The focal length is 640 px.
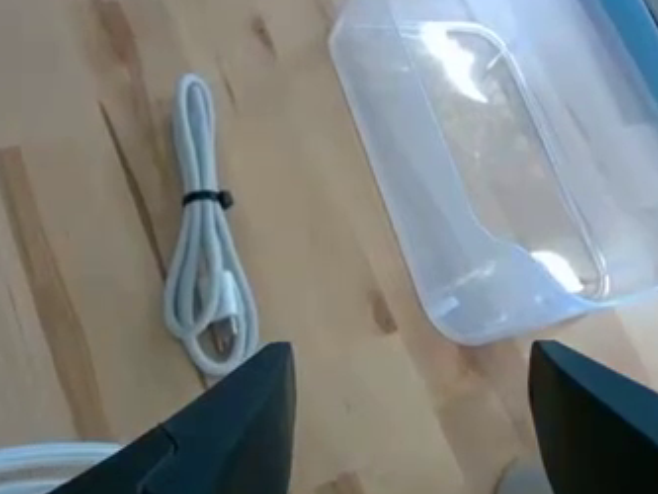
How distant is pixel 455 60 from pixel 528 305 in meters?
0.184

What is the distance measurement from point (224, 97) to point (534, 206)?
171mm

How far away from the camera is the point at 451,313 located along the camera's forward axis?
0.894 feet

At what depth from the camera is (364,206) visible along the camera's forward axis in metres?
0.294

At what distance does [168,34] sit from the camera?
0.947 ft

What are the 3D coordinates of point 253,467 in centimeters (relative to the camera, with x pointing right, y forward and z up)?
(-0.9, 7.7, -2.7)

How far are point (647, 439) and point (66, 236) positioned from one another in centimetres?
21.1

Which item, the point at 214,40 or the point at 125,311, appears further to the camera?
the point at 214,40

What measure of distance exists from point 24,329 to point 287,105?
148mm

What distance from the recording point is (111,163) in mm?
254

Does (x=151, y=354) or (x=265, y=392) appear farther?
(x=151, y=354)

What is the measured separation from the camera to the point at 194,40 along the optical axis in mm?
293

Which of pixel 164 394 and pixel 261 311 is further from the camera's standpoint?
pixel 261 311

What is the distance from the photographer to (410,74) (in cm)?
34.2

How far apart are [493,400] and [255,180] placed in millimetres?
142

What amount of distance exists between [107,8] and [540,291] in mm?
214

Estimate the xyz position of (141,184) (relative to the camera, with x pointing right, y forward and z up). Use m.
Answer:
(-0.072, 0.255, 0.024)

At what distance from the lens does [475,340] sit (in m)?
0.279

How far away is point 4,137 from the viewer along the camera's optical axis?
0.241m

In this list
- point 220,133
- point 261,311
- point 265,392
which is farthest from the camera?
point 220,133

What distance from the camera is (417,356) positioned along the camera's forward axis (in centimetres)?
27.4

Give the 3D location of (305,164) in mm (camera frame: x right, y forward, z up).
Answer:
(-10, 290, 37)

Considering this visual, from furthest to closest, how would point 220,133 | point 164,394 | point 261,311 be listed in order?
point 220,133 > point 261,311 > point 164,394
